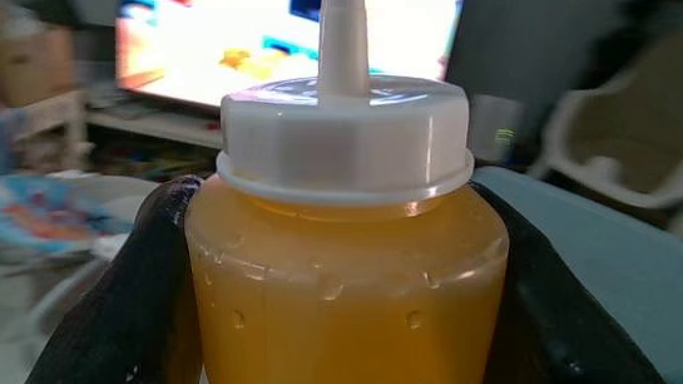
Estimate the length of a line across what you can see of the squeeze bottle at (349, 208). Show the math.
True size ≈ 4.1 cm
Opposite edges: (189, 208), (490, 208)
Size in pixels = 490 - 189 = 301 px
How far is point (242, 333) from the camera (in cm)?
6.5
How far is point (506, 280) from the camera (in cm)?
6.7
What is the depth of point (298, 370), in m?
0.063
